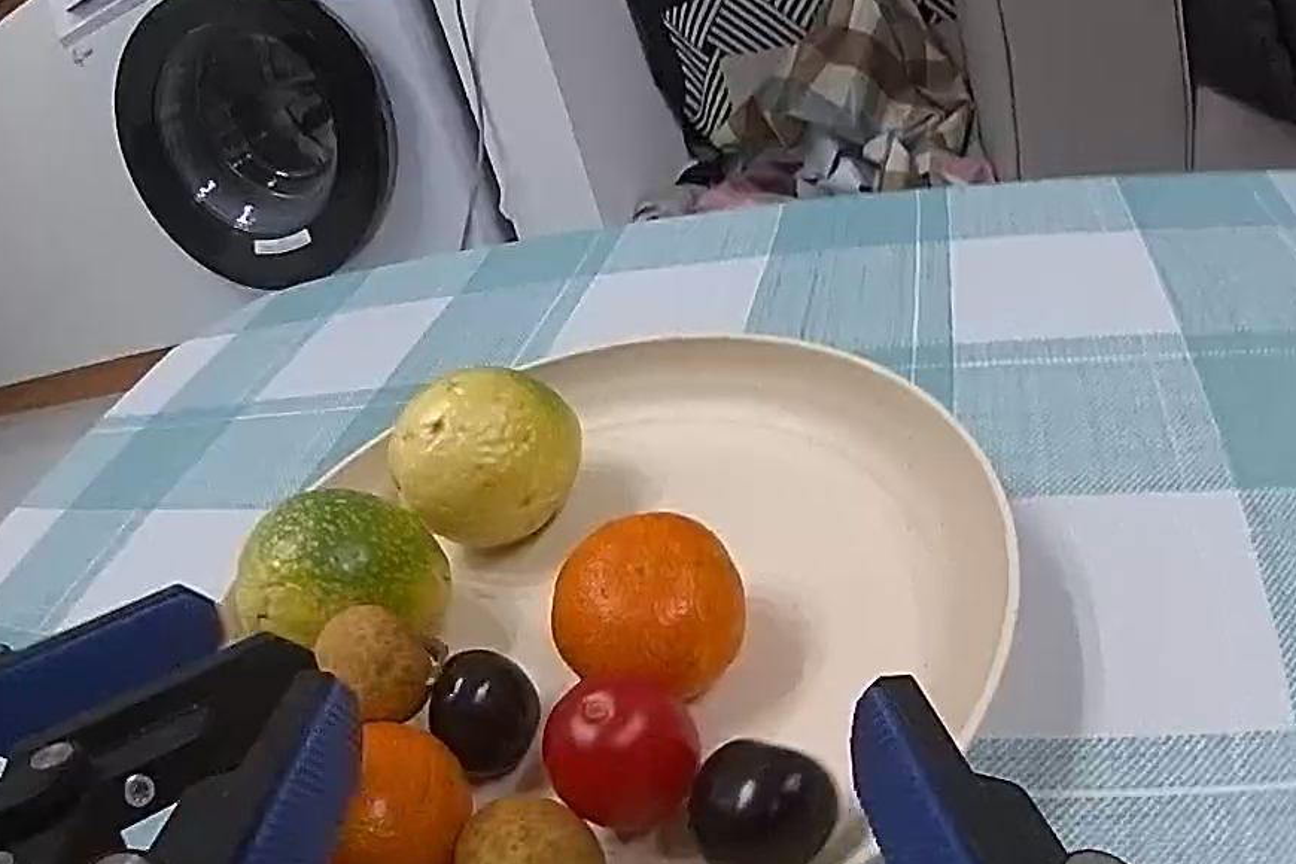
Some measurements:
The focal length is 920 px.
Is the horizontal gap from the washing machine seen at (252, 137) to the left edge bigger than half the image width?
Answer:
No
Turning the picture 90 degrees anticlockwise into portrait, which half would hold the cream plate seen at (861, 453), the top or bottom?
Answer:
Top
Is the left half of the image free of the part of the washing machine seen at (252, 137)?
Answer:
No
